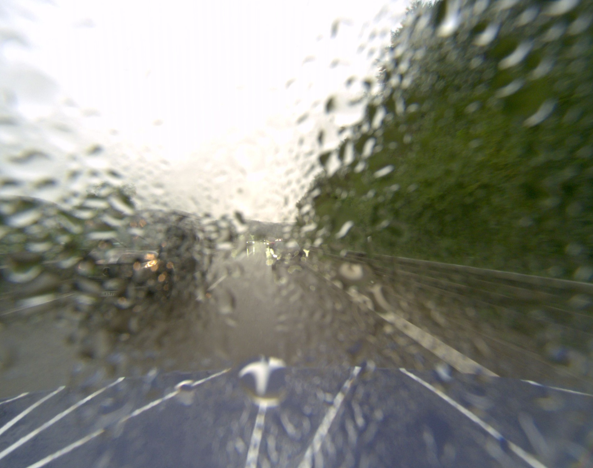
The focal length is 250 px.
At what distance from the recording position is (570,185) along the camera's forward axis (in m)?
5.53

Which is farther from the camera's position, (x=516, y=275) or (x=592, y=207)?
(x=516, y=275)

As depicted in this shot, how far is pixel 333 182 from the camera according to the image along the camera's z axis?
39830mm

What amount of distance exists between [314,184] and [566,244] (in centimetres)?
6152

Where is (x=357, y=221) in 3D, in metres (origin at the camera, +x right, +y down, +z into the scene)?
(3.66, -0.74, 16.13)

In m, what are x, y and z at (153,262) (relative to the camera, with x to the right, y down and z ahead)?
(-3.53, 0.69, 5.85)

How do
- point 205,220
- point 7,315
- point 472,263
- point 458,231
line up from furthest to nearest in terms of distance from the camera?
point 205,220 > point 458,231 > point 472,263 > point 7,315

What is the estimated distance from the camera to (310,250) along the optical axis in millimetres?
21931

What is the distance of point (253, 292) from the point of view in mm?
7688

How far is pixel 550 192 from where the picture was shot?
638cm

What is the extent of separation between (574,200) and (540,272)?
65.6 inches

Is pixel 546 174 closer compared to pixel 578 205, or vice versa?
pixel 578 205

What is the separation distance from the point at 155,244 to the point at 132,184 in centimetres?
1616

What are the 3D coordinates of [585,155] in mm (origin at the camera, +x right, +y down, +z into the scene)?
(5759, -1566, 5734)

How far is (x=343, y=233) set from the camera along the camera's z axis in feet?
58.0

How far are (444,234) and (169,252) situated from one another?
9688mm

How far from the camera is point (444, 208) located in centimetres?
936

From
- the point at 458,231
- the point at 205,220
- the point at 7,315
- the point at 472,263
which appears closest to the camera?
the point at 7,315

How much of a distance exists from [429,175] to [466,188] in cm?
154

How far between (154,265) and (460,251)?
29.7 feet

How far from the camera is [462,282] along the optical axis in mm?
4972

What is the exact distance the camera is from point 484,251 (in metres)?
8.41

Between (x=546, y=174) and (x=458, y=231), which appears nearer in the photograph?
(x=546, y=174)
